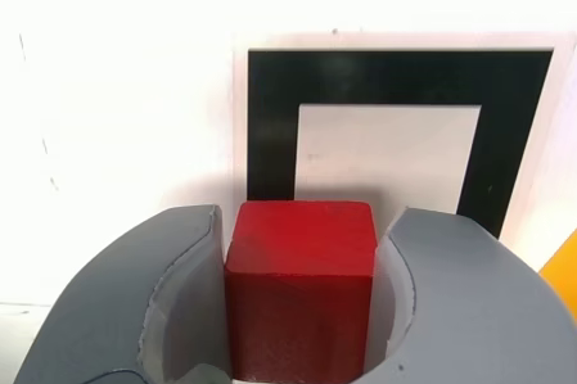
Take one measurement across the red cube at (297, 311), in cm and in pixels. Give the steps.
Real size ≈ 5.5 cm
Edges: (294, 382), (303, 201)
Size in the image = √((303 - 294)² + (382 - 201)²) = 181 px
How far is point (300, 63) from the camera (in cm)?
16.9
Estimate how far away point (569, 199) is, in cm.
18.3
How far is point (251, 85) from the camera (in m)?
0.174
